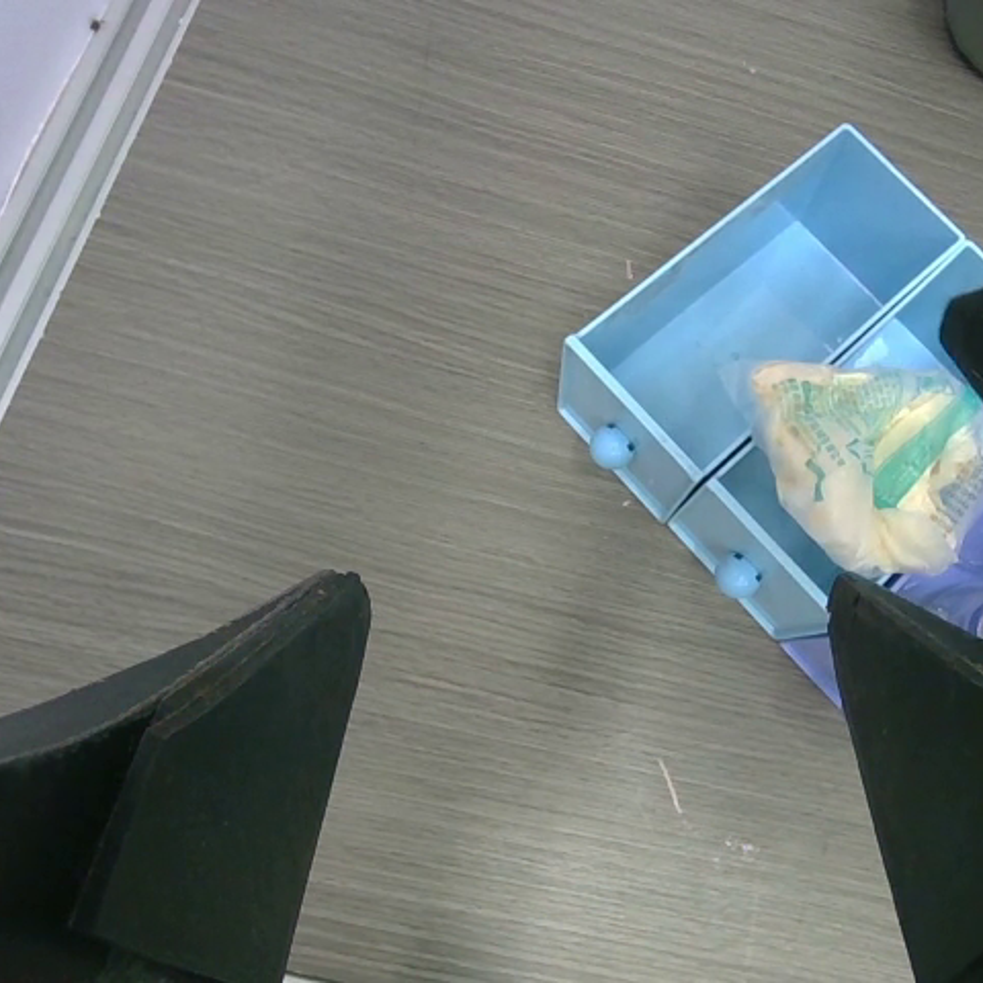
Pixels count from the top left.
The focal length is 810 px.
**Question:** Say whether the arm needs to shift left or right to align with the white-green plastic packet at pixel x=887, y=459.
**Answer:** Right

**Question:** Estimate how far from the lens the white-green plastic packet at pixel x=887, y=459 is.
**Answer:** 294 millimeters

